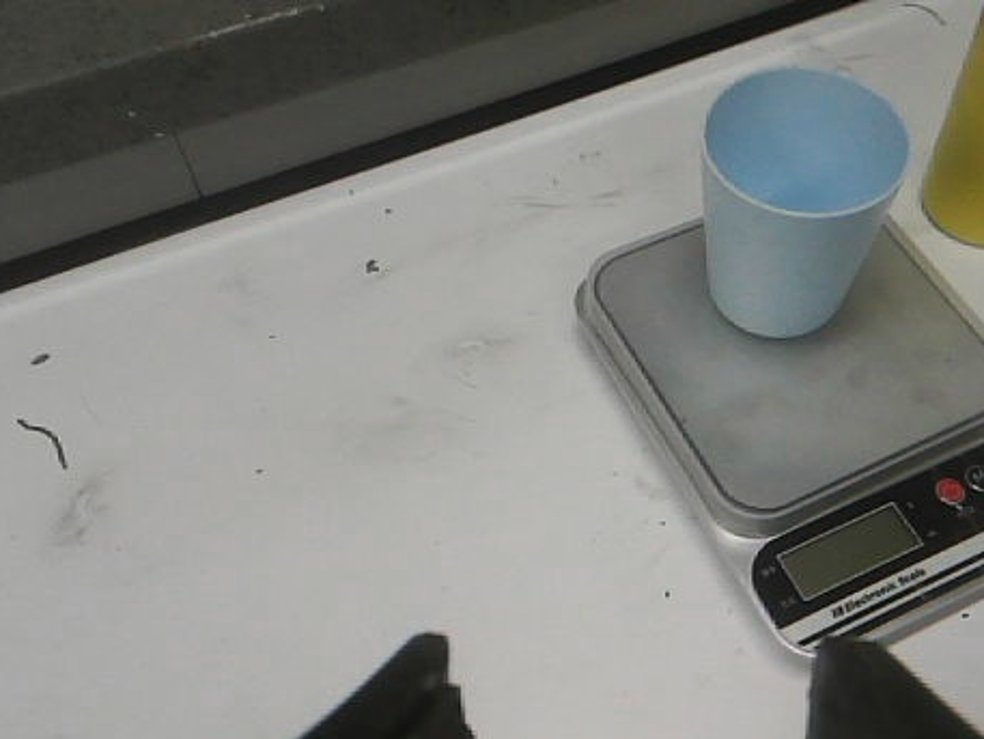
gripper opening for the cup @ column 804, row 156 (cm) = 6.6
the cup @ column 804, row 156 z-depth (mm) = 419
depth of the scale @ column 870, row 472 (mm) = 406
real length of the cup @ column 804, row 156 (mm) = 98
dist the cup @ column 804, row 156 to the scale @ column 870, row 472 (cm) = 12.8
